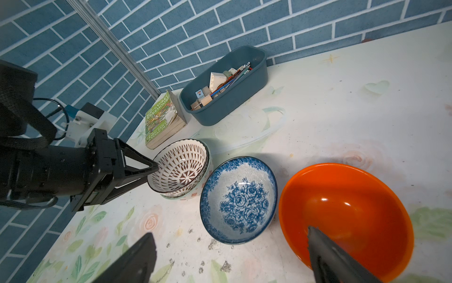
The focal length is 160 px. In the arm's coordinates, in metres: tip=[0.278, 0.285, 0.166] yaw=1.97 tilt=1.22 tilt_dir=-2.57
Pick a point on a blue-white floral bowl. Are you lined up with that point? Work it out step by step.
Blue-white floral bowl: at (238, 200)
Where the gripper would land, going straight down: (280, 268)
Offset right in the image ≈ -0.049 m
Offset up in the image ≈ 0.088 m
Image right, in the arm's axes = (cos(yaw), sin(yaw)) = (cos(1.97), sin(1.97)) = (-0.389, 0.921)
Image up, in the arm's axes = (-sin(yaw), cos(yaw)) = (-0.921, -0.389)
Move = offset right × image right + offset up × image up = -0.049 × (-0.389, 0.921) + 0.088 × (-0.921, -0.389) = (-0.062, -0.079) m
Goal = tip + move = (0.278, 0.285) + (-0.062, -0.079) = (0.216, 0.206) m
Distance to move = √((-0.062)² + (-0.079)²) = 0.100 m
Lined up (within 0.02 m)? 0.100 ≥ 0.02, so no
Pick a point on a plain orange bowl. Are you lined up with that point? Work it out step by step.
Plain orange bowl: at (347, 215)
Where the gripper would land, going straight down: (280, 268)
Offset right in the image ≈ 0.092 m
Offset up in the image ≈ 0.044 m
Image right, in the arm's axes = (cos(yaw), sin(yaw)) = (cos(1.97), sin(1.97)) = (-0.389, 0.921)
Image up, in the arm's axes = (-sin(yaw), cos(yaw)) = (-0.921, -0.389)
Move = offset right × image right + offset up × image up = 0.092 × (-0.389, 0.921) + 0.044 × (-0.921, -0.389) = (-0.076, 0.068) m
Goal = tip + move = (0.278, 0.285) + (-0.076, 0.068) = (0.202, 0.353) m
Distance to move = √((-0.076)² + 0.068²) = 0.102 m
Lined up (within 0.02 m)? 0.102 ≥ 0.02, so no
